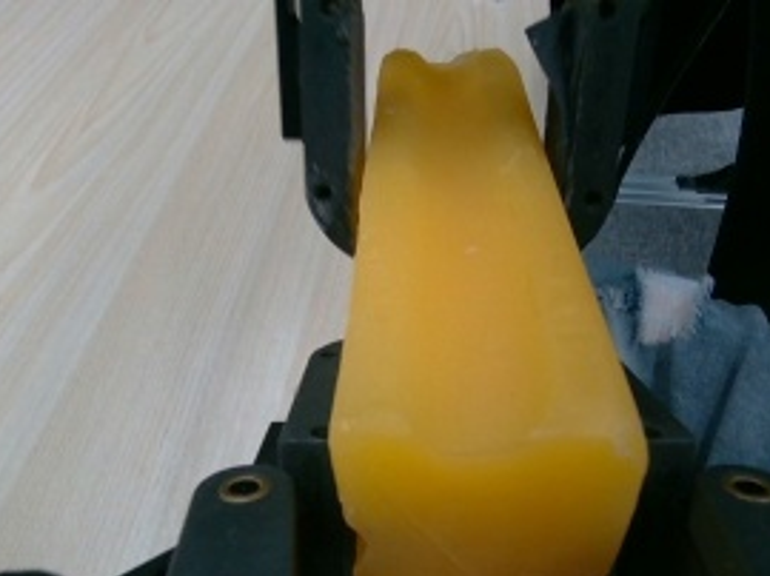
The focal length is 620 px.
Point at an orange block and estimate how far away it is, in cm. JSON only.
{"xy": [474, 372], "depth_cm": 6.5}
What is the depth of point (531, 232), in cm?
8.3
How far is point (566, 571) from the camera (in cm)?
6.7
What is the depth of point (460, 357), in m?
0.067
